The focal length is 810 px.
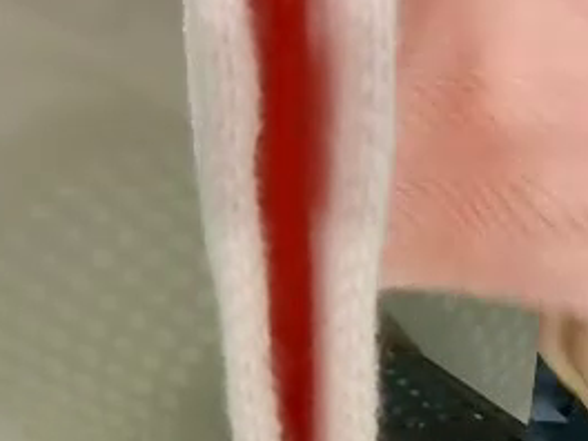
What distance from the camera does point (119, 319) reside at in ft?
1.816

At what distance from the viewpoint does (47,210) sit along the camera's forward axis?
20.56 inches

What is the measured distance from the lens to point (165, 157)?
53.4cm

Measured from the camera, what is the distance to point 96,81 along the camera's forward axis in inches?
20.06

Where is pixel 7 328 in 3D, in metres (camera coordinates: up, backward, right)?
(-0.073, -0.535, -0.200)

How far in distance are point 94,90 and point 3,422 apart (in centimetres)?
24.9

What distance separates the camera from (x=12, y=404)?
549 mm

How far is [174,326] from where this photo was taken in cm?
56.5

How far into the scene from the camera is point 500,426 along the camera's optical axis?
42.3 centimetres

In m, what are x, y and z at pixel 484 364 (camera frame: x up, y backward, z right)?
(-0.115, -0.639, 0.156)

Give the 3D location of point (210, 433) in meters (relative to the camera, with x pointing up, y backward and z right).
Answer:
(-0.161, -0.594, -0.063)

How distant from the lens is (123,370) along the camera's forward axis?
564mm

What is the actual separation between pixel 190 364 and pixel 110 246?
10.6cm

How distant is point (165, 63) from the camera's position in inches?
20.37
